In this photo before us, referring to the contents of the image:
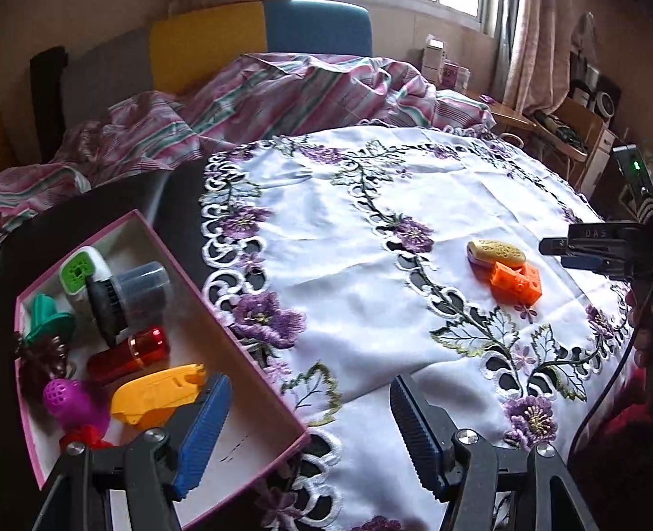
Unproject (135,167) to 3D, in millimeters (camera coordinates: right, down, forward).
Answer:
(-374, -209, 466)

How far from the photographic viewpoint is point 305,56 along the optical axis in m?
0.669

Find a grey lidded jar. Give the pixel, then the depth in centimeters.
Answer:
(142, 288), 18.4 centimeters

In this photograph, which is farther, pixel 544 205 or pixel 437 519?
pixel 544 205

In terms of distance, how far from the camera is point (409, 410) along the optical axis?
8.9cm

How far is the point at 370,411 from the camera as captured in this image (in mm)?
173

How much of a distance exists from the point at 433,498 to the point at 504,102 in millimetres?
1817

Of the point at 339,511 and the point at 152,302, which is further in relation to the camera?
the point at 152,302

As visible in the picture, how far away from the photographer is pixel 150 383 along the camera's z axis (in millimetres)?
149

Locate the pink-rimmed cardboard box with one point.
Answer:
(265, 395)

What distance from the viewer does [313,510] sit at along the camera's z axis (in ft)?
0.414

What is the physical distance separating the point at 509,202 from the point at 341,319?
373 millimetres

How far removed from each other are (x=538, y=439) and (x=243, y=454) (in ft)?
0.731

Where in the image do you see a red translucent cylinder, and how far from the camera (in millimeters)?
(130, 357), 163 millimeters

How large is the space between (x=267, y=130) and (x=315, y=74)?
17.7 cm

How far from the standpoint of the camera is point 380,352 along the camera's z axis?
8.11 inches

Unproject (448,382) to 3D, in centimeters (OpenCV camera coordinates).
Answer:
(9.0, 8.2, 18.6)

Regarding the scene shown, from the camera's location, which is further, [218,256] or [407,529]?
[218,256]

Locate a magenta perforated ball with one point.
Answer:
(64, 395)

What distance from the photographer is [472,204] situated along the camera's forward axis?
0.383 metres

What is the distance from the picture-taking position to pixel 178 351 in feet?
0.634
